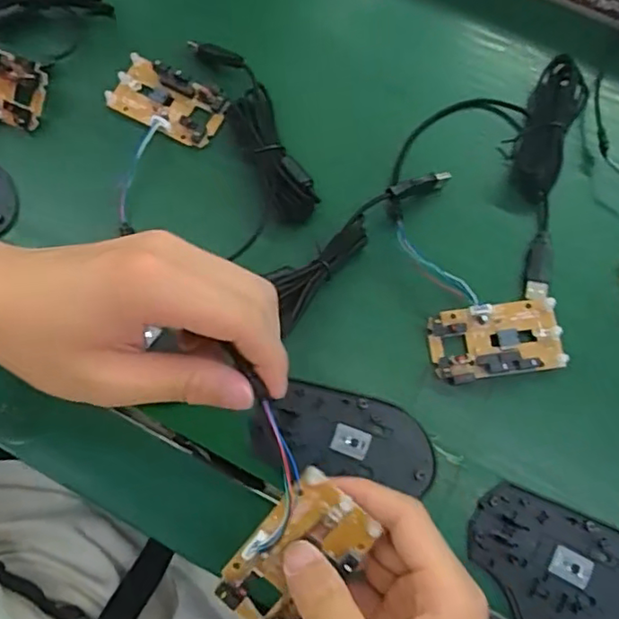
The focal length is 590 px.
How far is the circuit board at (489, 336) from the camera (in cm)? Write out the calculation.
Edges: (428, 351), (562, 331)
Actual size ≈ 8.4 cm
Size in the image = sqrt((562 - 428)^2 + (351 - 331)^2) = 135 px
Depth = focal length * actual size / size in the image = 590 * 8.4 / 135 = 36.7 cm
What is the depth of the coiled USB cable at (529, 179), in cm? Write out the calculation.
Edges: (565, 54), (471, 303)
Actual size ≈ 17.7 cm
Size in the image = sqrt((565 - 471)^2 + (303 - 54)^2) = 266 px
Depth = focal length * actual size / size in the image = 590 * 17.7 / 266 = 39.3 cm
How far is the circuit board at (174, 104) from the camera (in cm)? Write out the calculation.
Edges: (117, 73), (221, 125)
Actual size ≈ 8.1 cm
Size in the image = sqrt((221 - 117)^2 + (125 - 73)^2) = 116 px
Depth = focal length * actual size / size in the image = 590 * 8.1 / 116 = 41.2 cm
